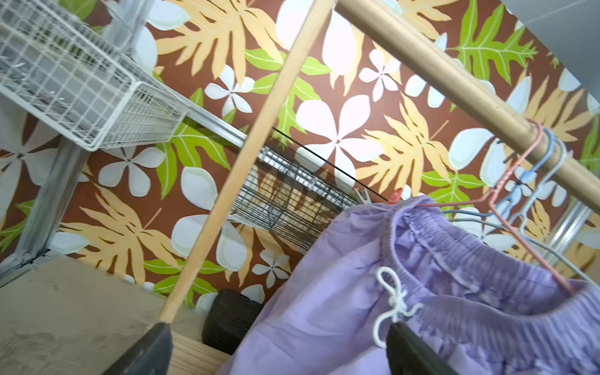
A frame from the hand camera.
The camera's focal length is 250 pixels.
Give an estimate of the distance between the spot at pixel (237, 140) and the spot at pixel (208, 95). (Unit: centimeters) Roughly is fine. It comes to 11 cm.
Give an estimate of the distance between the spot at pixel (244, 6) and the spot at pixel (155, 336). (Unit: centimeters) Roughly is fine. It comes to 58 cm.
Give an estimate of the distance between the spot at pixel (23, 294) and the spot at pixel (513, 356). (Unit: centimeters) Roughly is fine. It comes to 65 cm.
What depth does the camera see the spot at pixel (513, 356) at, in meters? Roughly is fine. Maybe 0.19 m.
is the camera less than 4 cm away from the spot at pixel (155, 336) no
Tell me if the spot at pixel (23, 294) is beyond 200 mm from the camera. yes
